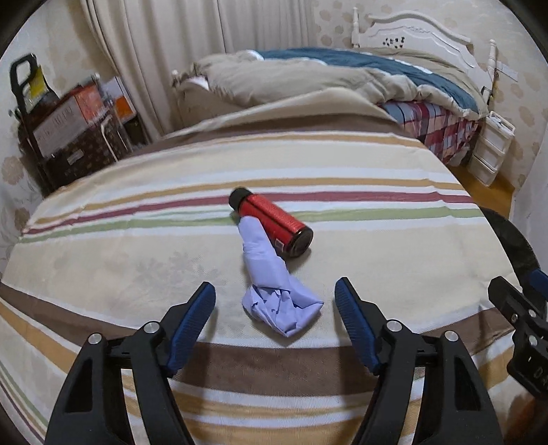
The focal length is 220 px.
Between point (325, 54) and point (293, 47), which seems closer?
point (325, 54)

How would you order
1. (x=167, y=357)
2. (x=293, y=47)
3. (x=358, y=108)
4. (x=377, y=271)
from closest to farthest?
(x=167, y=357) → (x=377, y=271) → (x=358, y=108) → (x=293, y=47)

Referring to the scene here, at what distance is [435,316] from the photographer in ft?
0.33

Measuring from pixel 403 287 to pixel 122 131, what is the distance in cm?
163.1

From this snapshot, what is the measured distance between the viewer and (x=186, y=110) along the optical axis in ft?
4.23

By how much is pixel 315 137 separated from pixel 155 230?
206mm

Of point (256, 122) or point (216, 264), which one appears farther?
point (256, 122)

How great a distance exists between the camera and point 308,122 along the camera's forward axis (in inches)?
10.42

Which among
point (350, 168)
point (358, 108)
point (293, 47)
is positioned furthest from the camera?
point (293, 47)

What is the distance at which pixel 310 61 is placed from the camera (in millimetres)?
475

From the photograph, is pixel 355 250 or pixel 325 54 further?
pixel 325 54

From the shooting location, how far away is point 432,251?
0.13m

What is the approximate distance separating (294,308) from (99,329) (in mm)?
149

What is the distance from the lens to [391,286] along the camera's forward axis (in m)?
0.12

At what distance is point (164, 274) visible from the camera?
0.461ft

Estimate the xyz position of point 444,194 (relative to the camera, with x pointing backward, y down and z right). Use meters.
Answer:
(-0.169, -0.030, 0.175)

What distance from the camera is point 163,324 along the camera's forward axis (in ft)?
0.24

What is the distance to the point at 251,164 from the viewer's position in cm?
21.9

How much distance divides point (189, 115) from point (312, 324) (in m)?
1.57

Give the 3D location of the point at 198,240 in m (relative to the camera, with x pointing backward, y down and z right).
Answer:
(-0.159, 0.014, -0.058)

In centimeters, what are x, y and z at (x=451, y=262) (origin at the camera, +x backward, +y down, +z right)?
(-12.1, 2.9, 13.6)

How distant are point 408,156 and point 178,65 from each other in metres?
1.82

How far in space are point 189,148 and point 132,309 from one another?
21.3 centimetres
